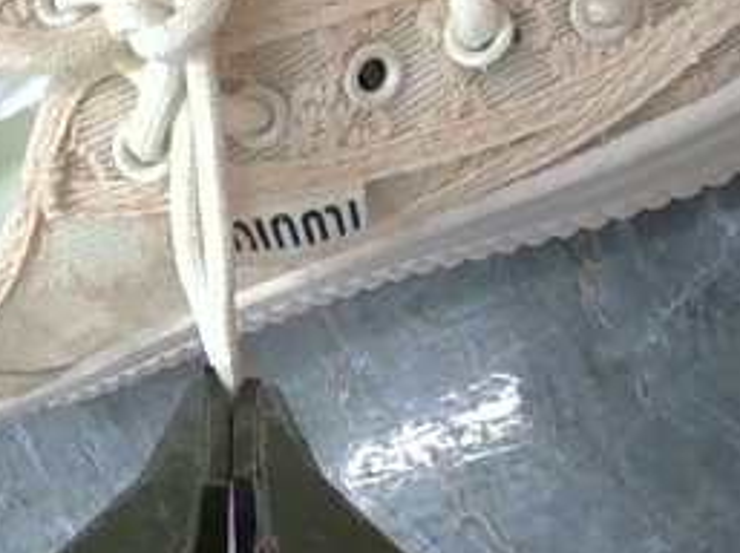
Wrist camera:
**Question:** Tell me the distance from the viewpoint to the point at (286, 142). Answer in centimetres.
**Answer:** It's 15.2 centimetres away.

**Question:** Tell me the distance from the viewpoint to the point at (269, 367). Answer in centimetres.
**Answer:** It's 22.9 centimetres away.

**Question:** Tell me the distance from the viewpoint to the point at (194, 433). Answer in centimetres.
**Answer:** It's 12.5 centimetres away.

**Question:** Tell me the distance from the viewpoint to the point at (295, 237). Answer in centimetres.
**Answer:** It's 15.7 centimetres away.

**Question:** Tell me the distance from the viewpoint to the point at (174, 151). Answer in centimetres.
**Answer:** It's 14.4 centimetres away.

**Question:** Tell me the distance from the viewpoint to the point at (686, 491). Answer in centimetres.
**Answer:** It's 20.6 centimetres away.

